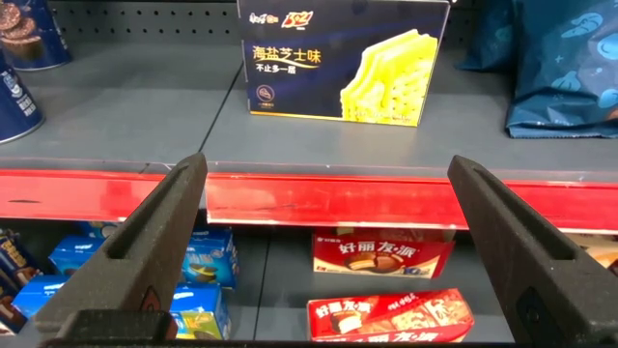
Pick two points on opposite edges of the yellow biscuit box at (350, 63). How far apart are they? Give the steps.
True size ≈ 18.4 cm
Endpoints: (244, 63), (434, 63)
Apparent size = 434 − 244 = 190 px
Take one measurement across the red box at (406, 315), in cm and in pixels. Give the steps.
True size ≈ 24.7 cm
Endpoints: (308, 315), (471, 315)
Apparent size = 471 − 308 = 163 px
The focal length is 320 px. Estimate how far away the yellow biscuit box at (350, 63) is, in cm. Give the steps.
Depth = focal length × true size ÷ apparent size = 320 × 18.4 ÷ 190 = 31.0 cm
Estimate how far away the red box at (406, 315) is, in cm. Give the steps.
Depth = focal length × true size ÷ apparent size = 320 × 24.7 ÷ 163 = 48.5 cm
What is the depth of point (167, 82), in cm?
37.8
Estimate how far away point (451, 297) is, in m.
0.498
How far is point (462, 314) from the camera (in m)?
0.475
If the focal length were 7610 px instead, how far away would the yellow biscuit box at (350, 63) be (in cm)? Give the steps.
Depth = focal length × true size ÷ apparent size = 7610 × 18.4 ÷ 190 = 737.0 cm
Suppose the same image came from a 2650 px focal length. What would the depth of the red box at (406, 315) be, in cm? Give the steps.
Depth = focal length × true size ÷ apparent size = 2650 × 24.7 ÷ 163 = 401.6 cm
